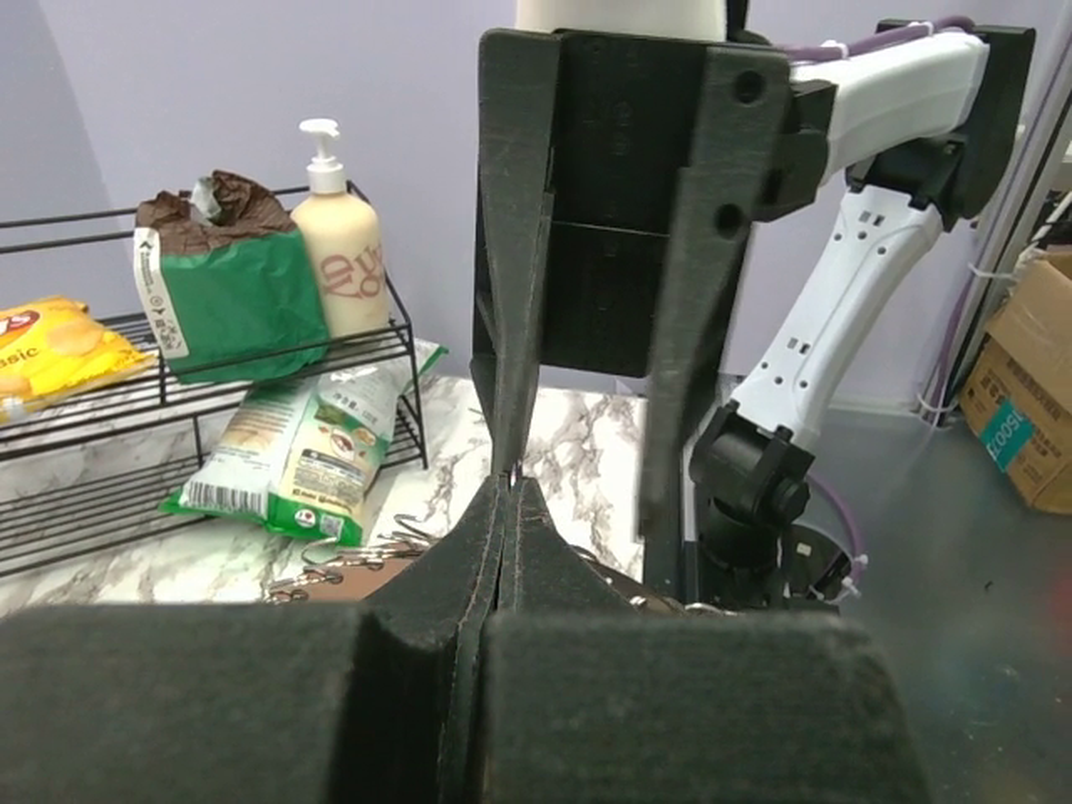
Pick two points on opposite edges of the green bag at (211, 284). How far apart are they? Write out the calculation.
True size: about 12.9 cm
Edges: (143, 305), (307, 257)
Apparent size = sqrt((307 - 143)^2 + (305 - 257)^2) = 171 px
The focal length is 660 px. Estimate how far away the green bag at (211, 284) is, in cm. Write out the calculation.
Distance from the camera = focal length * true size / apparent size = 660 * 12.9 / 171 = 49.8 cm
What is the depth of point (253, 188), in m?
0.540
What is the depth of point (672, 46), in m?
0.169
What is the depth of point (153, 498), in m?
0.640
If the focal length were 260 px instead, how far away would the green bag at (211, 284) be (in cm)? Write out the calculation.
Distance from the camera = focal length * true size / apparent size = 260 * 12.9 / 171 = 19.6 cm
